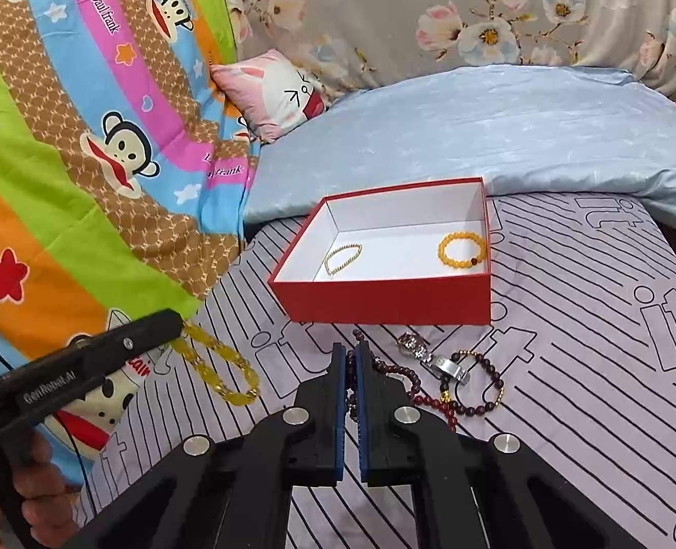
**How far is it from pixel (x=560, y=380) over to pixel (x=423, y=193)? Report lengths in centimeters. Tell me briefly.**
The Euclidean distance from pixel (x=560, y=380) to pixel (x=423, y=193) measures 28.8 centimetres.

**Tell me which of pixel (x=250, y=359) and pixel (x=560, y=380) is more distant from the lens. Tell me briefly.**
Between pixel (x=560, y=380) and pixel (x=250, y=359), the one that lies farther from the camera is pixel (x=250, y=359).

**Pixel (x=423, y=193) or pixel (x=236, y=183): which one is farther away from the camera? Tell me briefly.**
As for pixel (x=423, y=193) and pixel (x=236, y=183), the farther away is pixel (x=236, y=183).

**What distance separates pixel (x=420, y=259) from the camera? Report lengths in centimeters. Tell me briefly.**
In camera coordinates, pixel (x=420, y=259) has a depth of 38.6 centimetres.

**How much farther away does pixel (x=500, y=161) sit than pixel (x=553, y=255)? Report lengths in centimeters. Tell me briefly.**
The front-to-back separation from pixel (x=553, y=255) back to pixel (x=500, y=161) is 12.5 centimetres.

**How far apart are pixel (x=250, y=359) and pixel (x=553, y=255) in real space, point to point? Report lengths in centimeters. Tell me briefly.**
The straight-line distance between pixel (x=250, y=359) and pixel (x=553, y=255) is 37.4 centimetres.

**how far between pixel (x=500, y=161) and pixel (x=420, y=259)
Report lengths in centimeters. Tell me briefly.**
The real-world distance between pixel (x=500, y=161) and pixel (x=420, y=259) is approximately 22.4 centimetres.

